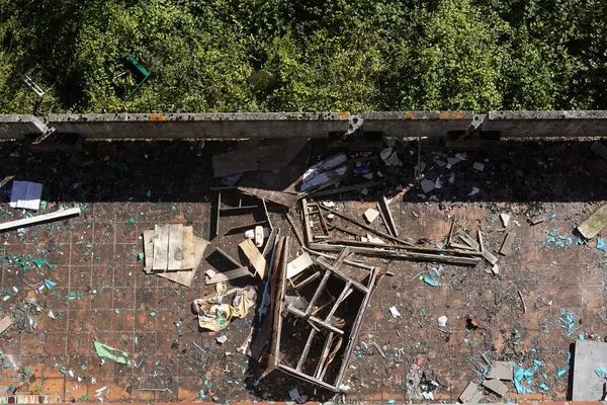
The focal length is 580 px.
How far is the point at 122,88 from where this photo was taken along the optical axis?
10.3 metres

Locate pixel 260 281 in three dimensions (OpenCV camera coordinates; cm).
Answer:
(-64, 119, 868)

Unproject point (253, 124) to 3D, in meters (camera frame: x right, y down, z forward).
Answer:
(-0.72, -1.12, 8.27)

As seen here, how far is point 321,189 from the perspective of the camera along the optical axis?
29.3 feet

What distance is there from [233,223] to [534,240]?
15.1 ft

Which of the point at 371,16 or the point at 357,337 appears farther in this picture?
the point at 371,16

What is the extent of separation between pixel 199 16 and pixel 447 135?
4.97 metres

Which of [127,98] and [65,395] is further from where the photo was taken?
[127,98]

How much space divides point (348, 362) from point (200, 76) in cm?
535

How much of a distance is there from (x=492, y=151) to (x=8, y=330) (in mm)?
7836

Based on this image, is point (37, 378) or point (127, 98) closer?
point (37, 378)

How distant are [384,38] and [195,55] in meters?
3.31

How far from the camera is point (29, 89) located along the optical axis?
10500mm

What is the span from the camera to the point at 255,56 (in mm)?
10359

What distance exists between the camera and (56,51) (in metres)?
10.5

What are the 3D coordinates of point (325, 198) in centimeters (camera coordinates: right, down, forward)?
(34, -5, 895)

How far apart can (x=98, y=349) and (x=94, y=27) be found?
5.50 metres

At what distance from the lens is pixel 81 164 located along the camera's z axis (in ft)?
30.0

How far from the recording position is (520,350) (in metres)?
8.53

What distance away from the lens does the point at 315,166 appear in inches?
352

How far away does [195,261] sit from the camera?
880 cm
